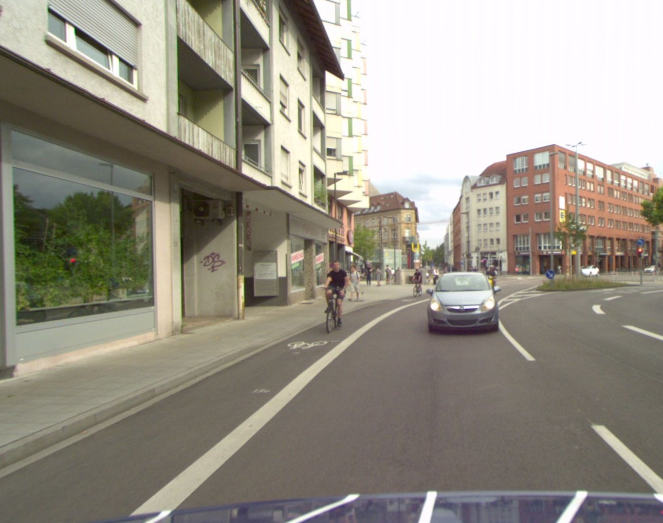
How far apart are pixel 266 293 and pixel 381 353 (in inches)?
410

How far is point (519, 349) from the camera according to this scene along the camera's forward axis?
7687 mm

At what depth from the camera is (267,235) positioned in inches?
740

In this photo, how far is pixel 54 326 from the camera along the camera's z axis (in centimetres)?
774

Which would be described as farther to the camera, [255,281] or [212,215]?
[255,281]

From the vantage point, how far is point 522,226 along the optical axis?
7404 centimetres

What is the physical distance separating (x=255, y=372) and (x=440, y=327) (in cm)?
418

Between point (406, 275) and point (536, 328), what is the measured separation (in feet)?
128

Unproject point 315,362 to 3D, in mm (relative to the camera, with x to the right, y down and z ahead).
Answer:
(-183, 1833, 8223)

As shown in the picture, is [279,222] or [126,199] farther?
[279,222]

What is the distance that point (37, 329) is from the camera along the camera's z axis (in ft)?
24.4

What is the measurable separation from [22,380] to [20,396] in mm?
611

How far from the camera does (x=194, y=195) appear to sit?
479 inches

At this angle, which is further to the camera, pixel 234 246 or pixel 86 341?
pixel 234 246

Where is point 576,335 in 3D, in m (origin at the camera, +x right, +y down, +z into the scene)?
(5.43, 1.63, 8.82)

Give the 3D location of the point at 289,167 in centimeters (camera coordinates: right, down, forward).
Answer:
(-146, -390, 1938)

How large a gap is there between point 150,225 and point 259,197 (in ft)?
14.6

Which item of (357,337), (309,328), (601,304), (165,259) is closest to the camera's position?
(165,259)

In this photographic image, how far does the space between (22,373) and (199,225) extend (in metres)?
7.13

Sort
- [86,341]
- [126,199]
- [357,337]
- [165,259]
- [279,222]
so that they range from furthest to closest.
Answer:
[279,222] > [357,337] > [165,259] > [126,199] > [86,341]

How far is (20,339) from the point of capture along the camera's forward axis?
716 centimetres

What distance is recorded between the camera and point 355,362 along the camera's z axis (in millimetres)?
7997

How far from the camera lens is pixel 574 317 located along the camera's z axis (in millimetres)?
12029
